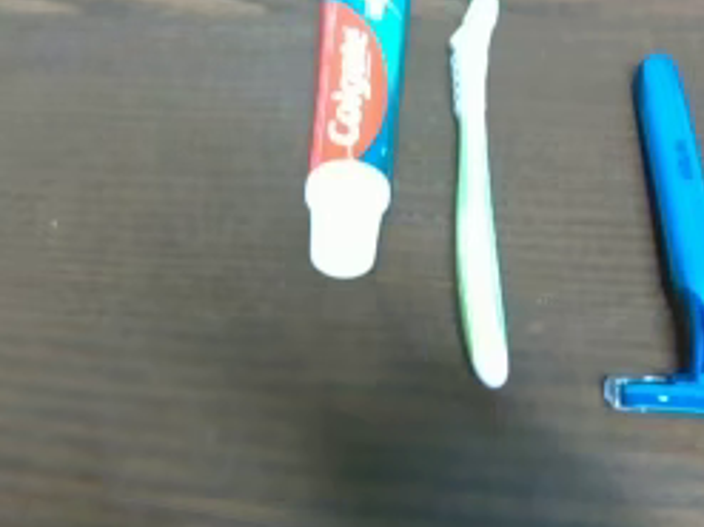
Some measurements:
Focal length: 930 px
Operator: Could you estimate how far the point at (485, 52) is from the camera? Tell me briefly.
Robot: About 28.2 centimeters from the camera.
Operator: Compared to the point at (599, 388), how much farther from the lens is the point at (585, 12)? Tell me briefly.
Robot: Roughly 7.5 centimeters farther from the camera.
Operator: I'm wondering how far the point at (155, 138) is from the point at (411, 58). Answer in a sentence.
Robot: I'd say 8.2 centimeters.
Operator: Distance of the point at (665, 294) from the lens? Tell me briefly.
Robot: 23.8 centimeters from the camera.
